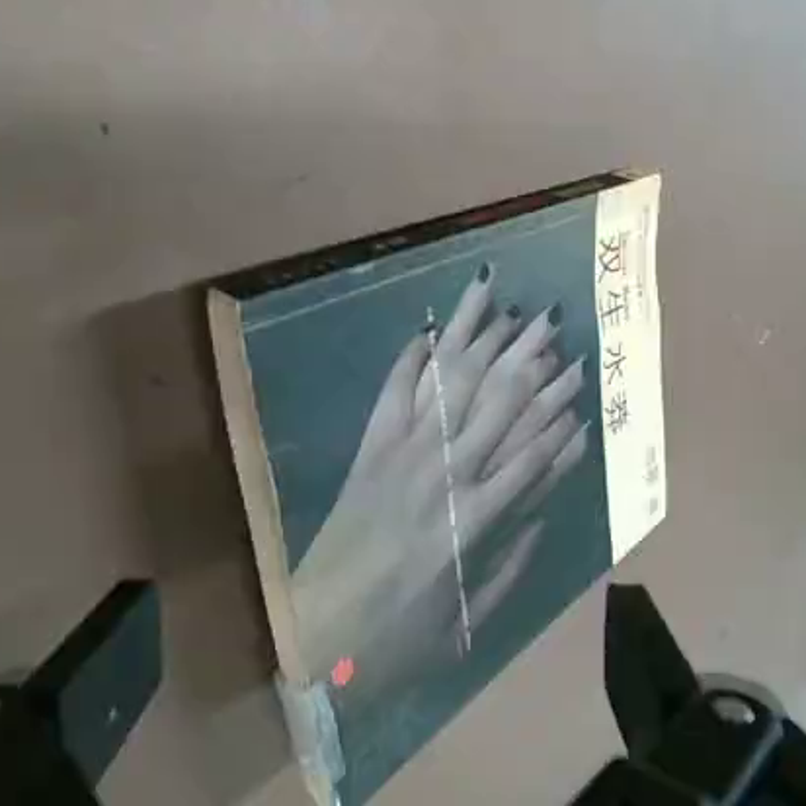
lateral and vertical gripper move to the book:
right by 1.2 centimeters, up by 2.9 centimeters
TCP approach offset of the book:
8.4 centimeters
